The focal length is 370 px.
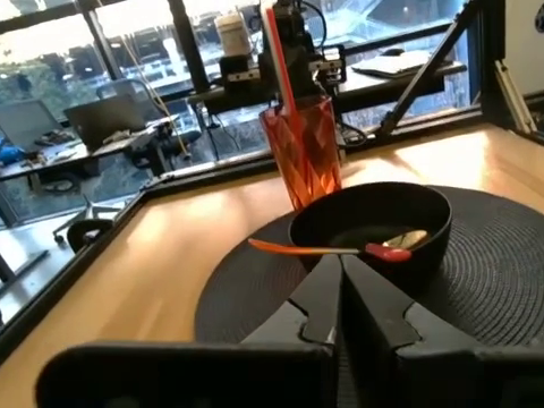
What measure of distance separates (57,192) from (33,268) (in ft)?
2.124

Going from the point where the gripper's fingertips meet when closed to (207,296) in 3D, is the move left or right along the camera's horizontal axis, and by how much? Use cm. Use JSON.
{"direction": "left", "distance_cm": 8.9}

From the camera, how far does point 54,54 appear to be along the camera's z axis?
11.108ft

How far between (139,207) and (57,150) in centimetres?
220.8

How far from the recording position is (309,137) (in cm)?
42.8

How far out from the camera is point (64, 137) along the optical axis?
2.946 metres

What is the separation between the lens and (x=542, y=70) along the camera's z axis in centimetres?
72.4

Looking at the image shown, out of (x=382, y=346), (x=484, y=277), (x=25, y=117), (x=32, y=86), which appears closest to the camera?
(x=382, y=346)

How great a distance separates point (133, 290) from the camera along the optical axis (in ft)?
1.531

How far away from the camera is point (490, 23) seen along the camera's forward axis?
63.2cm

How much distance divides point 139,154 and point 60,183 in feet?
3.948

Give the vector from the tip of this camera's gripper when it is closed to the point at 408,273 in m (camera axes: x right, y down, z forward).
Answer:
(0.096, 0.039, 0.194)

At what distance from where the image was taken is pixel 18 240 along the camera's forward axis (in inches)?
139.87

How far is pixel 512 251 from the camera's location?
0.331 metres

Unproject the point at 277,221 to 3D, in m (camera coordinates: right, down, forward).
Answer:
(0.009, 0.026, 0.531)

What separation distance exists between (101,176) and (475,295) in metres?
3.519

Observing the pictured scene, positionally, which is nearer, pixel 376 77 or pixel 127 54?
pixel 376 77

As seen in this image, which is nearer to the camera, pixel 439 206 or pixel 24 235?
pixel 439 206

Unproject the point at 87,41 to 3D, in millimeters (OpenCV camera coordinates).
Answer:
(-1590, -1413, 3334)

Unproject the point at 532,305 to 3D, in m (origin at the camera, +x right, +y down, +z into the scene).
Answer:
(0.206, 0.081, 0.270)

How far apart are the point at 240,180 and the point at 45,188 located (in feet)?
9.910

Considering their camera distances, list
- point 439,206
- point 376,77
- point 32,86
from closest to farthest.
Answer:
point 439,206 < point 376,77 < point 32,86

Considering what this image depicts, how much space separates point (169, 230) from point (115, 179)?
119.87 inches

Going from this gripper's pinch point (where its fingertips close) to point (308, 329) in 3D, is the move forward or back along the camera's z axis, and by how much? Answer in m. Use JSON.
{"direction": "back", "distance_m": 0.046}

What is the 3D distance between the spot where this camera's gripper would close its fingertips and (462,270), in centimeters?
27.6

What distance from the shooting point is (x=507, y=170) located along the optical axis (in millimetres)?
490

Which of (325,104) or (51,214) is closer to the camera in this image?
(325,104)
